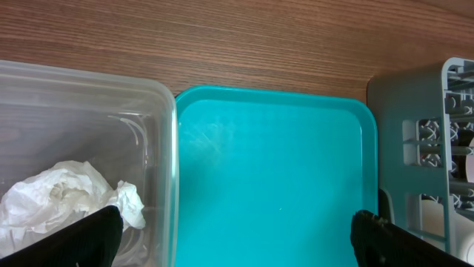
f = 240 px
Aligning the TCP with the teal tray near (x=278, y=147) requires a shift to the right.
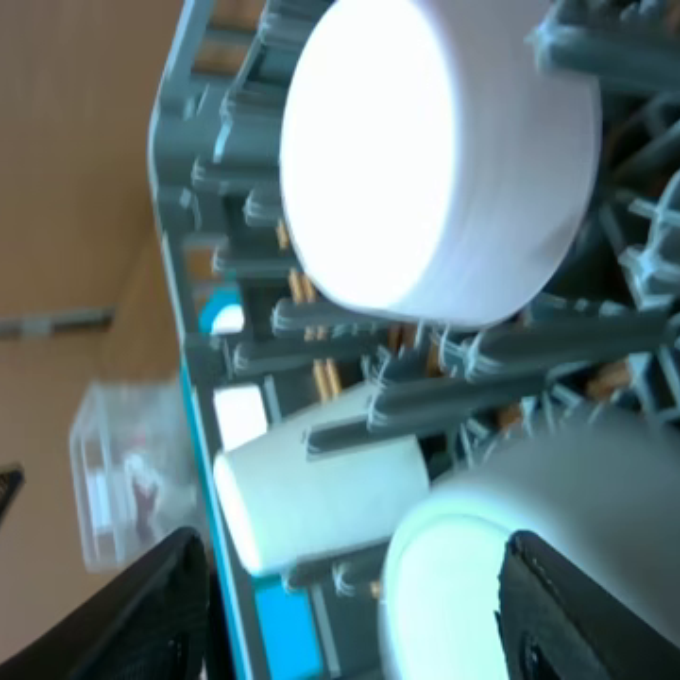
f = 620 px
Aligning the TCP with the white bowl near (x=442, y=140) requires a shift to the right.
